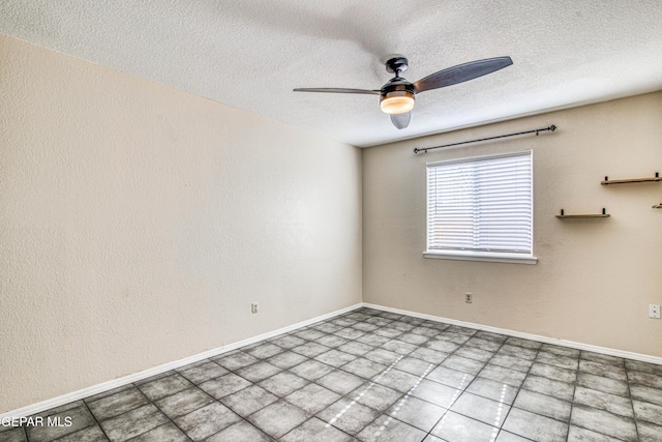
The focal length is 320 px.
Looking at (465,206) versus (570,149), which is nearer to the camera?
(570,149)

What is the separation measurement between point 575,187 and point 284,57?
315 cm

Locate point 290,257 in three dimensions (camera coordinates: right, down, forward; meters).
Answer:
(-0.50, 0.45, 3.92)

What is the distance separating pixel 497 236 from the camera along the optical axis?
3820mm

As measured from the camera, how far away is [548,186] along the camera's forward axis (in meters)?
3.44

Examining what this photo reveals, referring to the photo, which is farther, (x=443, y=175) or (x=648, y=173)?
(x=443, y=175)

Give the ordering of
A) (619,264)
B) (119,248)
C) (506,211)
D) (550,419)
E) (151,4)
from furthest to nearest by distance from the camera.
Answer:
1. (506,211)
2. (619,264)
3. (119,248)
4. (550,419)
5. (151,4)

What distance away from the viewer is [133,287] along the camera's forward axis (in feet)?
8.57

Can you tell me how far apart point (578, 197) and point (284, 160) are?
3.20 m

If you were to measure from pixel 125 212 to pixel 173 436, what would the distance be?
1.68 metres

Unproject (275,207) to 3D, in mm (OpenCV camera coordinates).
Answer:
(-652, -158, 3748)

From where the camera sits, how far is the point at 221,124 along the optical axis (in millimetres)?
3227

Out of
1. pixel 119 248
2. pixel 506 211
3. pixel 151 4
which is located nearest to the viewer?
pixel 151 4

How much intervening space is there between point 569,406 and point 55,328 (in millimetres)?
3641

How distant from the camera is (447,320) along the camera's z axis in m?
4.11

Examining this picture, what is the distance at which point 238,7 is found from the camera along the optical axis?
5.84 feet

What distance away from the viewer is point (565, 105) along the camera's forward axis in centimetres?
322

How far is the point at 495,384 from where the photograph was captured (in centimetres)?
252

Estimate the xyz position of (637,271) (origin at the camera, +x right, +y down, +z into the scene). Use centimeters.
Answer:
(289, 48, 300)

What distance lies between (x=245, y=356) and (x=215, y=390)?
664mm

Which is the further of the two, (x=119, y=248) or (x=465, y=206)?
(x=465, y=206)

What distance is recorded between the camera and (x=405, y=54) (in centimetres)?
227

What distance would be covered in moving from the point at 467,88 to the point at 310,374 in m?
2.84
